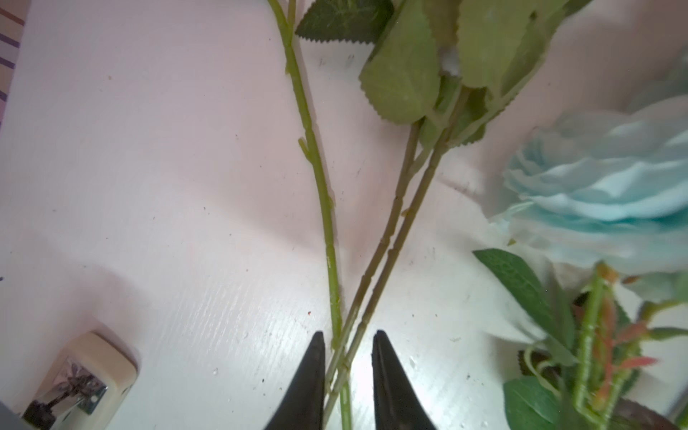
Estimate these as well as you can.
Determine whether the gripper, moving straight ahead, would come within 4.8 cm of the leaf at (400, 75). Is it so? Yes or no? No
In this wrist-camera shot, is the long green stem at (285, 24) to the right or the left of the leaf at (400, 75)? left
